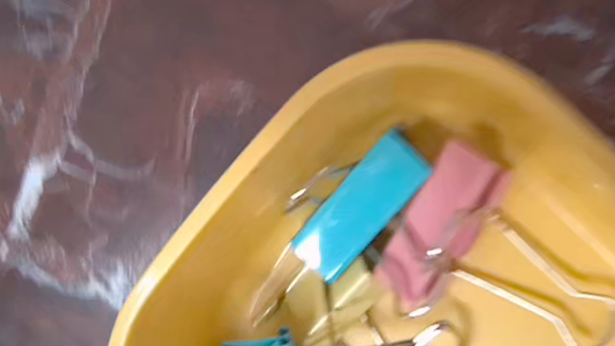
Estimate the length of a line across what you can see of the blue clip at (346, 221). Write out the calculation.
Actual size ~ 5.2 cm
Edge pixels: (305, 265), (414, 150)
Size in the image = sqrt((414 - 305)**2 + (265 - 150)**2) = 158 px
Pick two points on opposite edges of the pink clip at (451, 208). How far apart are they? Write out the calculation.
Actual size ~ 5.0 cm
Edge pixels: (397, 295), (484, 156)
Size in the image = sqrt((484 - 397)**2 + (295 - 156)**2) = 164 px
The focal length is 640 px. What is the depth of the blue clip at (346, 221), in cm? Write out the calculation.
Distance from the camera = focal length * actual size / size in the image = 640 * 5.2 / 158 = 21.1 cm
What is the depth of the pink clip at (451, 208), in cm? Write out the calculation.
Distance from the camera = focal length * actual size / size in the image = 640 * 5.0 / 164 = 19.5 cm
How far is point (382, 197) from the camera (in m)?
0.21
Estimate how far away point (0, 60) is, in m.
0.29
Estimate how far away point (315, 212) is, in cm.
21.6
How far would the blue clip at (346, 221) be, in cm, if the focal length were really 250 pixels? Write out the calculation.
Distance from the camera = focal length * actual size / size in the image = 250 * 5.2 / 158 = 8.2 cm
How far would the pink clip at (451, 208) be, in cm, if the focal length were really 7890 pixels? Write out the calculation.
Distance from the camera = focal length * actual size / size in the image = 7890 * 5.0 / 164 = 240.5 cm
